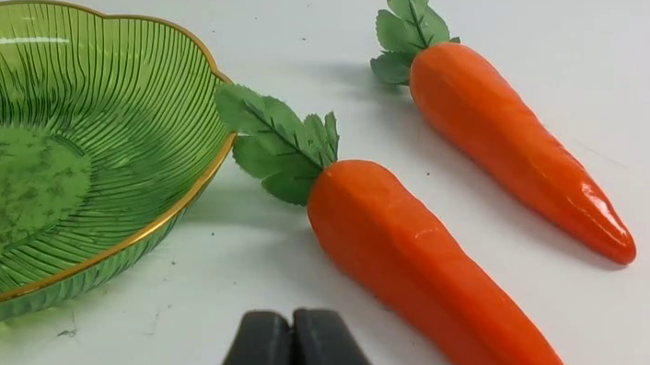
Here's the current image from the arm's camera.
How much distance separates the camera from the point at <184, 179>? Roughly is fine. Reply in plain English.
By my estimate, the point at <184, 179> is 369 mm from the camera.
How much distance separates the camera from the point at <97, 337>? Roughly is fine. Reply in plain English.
By my estimate, the point at <97, 337> is 316 mm from the camera.
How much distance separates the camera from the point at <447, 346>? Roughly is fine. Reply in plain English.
By my estimate, the point at <447, 346> is 298 mm from the camera.
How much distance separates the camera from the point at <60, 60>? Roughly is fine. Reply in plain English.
By my estimate, the point at <60, 60> is 452 mm from the camera.
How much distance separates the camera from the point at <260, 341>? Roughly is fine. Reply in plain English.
By my estimate, the point at <260, 341> is 105 mm from the camera.
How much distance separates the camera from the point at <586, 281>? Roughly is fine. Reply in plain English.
By my estimate, the point at <586, 281> is 347 mm from the camera.
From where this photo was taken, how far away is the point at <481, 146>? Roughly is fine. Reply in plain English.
The point at <481, 146> lies at roughly 394 mm from the camera.
